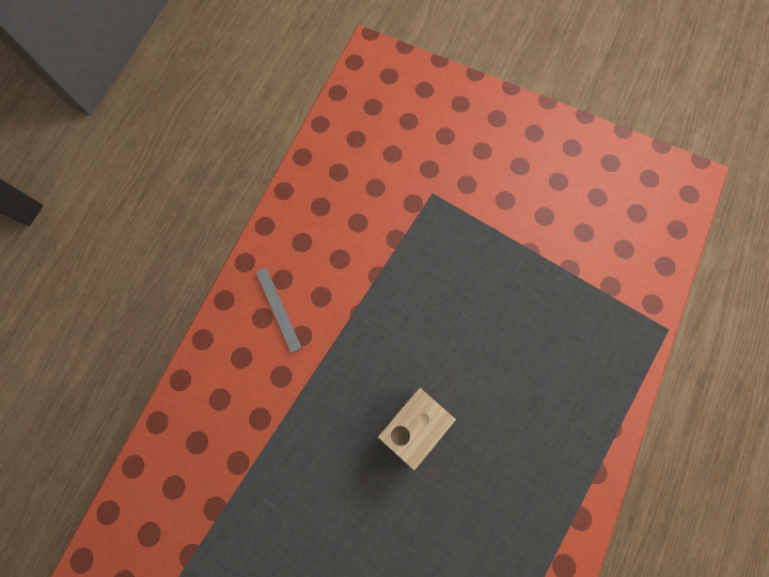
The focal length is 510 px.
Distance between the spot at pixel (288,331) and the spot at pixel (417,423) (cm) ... 18.7 centimetres
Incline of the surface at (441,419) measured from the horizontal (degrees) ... 0°
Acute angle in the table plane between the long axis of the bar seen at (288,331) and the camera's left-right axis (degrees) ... 64°
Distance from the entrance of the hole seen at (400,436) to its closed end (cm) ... 1.9 centimetres
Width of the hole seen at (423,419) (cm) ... 1.1 centimetres
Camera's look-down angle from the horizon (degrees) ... 76°
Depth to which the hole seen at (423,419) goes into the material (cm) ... 0.4 centimetres
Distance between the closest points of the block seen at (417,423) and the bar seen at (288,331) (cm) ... 13.1 centimetres
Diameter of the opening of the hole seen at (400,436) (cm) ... 1.9 centimetres
